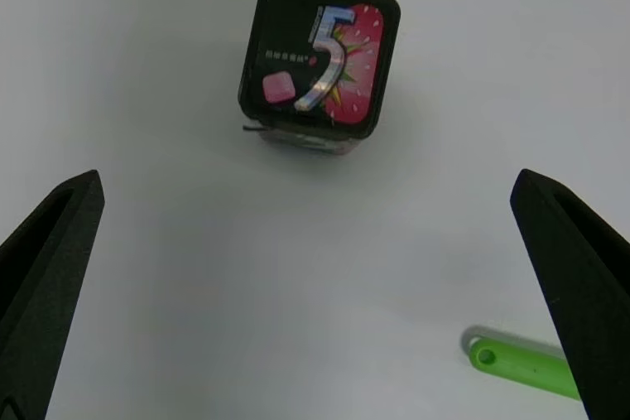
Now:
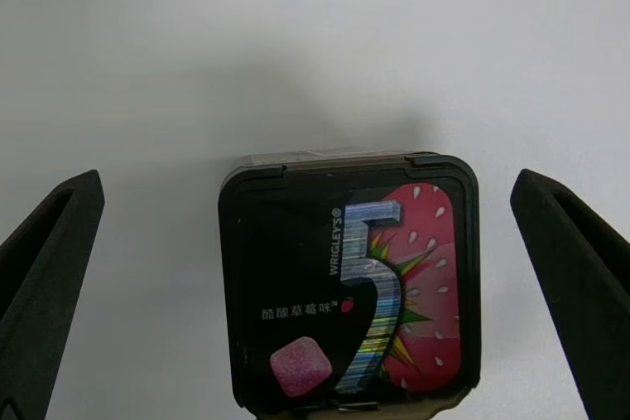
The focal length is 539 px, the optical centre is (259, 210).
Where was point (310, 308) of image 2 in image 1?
[292, 57]
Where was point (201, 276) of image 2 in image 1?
[233, 122]
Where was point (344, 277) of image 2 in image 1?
[315, 45]
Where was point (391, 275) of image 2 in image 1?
[340, 50]
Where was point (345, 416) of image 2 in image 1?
[294, 124]
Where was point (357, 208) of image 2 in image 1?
[332, 9]
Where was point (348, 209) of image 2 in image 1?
[327, 8]
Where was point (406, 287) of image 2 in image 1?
[347, 60]
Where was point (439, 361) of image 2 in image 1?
[355, 107]
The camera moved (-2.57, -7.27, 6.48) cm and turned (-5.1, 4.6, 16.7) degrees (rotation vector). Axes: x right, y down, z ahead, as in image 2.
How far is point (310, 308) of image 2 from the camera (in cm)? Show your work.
In image 1: (292, 57)
Lens distortion: small
With the camera's turn undone = (292, 57) rotated by (5.1, -4.6, -16.7) degrees = (196, 7)
Shift in y = 7 - 308 = -301 px
Pixels from centre = 7 - 210 = -203 px
Depth = (focal length * move down - pixels from centre * move ahead) / shift = (539 * (-7.27) - (-203) * 6.48) / (-301) = (-3918.53 - (-1315.44)) / (-301) = -2603.09 / (-301) = 8.6 cm
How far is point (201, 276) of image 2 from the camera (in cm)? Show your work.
In image 1: (233, 122)
Lens distortion: small
With the camera's turn undone = (233, 122) rotated by (5.1, -4.6, -16.7) degrees = (157, 89)
Shift in y = 89 - 276 = -187 px
Pixels from centre = 89 - 210 = -121 px
Depth = (focal length * move down - pixels from centre * move ahead) / shift = (539 * (-7.27) - (-121) * 6.48) / (-187) = (-3918.53 - (-784.08)) / (-187) = -3134.45 / (-187) = 16.8 cm
